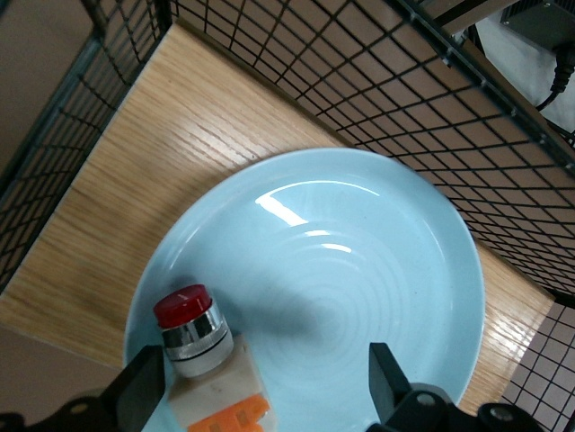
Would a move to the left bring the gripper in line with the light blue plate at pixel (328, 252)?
no
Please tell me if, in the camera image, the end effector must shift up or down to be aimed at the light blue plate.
up
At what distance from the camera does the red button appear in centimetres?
about 14.5 cm
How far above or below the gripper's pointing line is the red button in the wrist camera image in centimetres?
2.8 cm up
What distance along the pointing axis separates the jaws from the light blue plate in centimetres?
about 2.1 cm
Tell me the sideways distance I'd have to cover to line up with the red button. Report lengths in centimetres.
3.4 cm left
